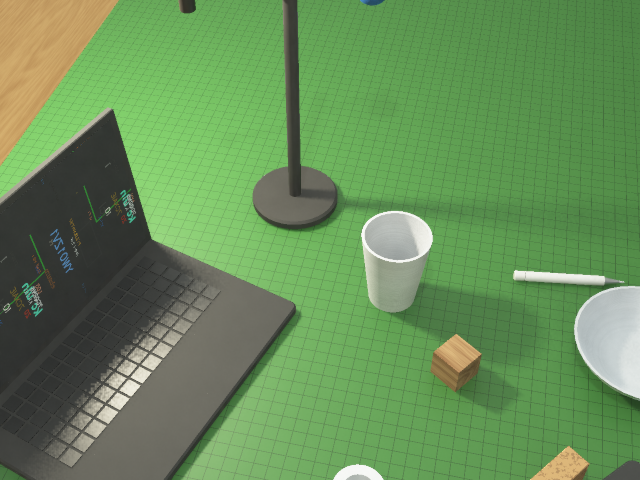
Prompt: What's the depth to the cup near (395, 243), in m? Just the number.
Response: 1.017

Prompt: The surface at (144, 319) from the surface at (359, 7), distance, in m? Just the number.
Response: 0.726

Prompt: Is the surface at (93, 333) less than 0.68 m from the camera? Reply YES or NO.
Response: NO.

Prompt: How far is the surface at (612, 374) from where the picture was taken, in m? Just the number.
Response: 0.953

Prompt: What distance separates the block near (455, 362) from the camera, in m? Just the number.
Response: 0.925

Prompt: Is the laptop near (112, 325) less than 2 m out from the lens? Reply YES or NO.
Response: YES.

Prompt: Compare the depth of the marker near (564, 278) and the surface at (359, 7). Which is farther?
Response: surface at (359, 7)

